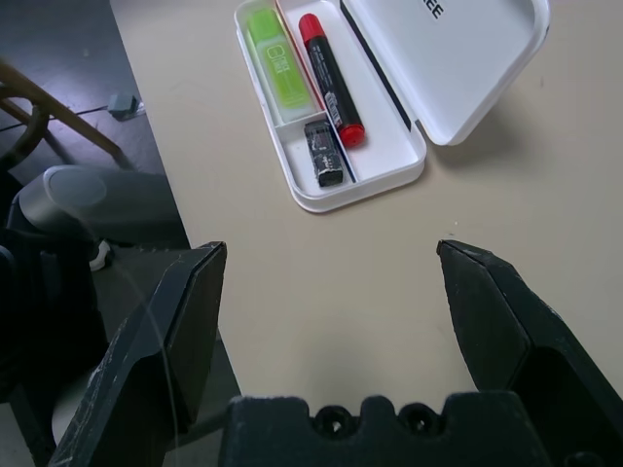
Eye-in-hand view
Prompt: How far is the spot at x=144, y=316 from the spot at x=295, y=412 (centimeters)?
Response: 4.2 cm

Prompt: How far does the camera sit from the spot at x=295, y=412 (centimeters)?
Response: The spot at x=295, y=412 sits about 6.3 cm away.

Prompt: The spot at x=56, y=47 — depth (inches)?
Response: The depth is 57.7 in.

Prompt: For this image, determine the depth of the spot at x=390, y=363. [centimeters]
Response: 19.9 cm from the camera.

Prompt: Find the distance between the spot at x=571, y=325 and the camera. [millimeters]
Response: Estimated at 196 mm.

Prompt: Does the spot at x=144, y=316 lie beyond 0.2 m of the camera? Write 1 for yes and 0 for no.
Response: 0

